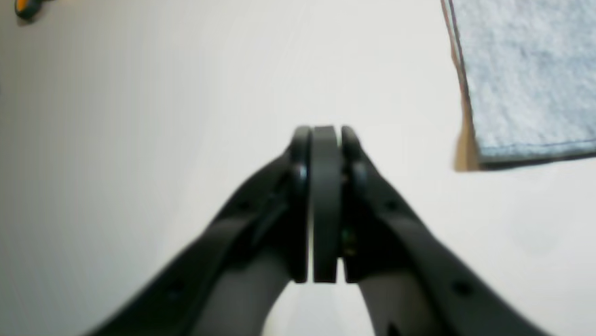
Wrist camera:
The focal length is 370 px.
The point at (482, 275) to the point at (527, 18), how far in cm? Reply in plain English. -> Measured point to point, the point at (482, 275) and the point at (527, 18) are 14 cm apart.
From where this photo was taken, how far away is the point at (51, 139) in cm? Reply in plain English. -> The point at (51, 139) is at a depth of 36 cm.
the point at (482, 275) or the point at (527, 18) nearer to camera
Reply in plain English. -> Of the point at (482, 275) and the point at (527, 18), the shallower in depth is the point at (482, 275).
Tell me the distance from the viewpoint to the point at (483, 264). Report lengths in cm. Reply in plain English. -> From where the picture was taken, the point at (483, 264) is about 16 cm away.
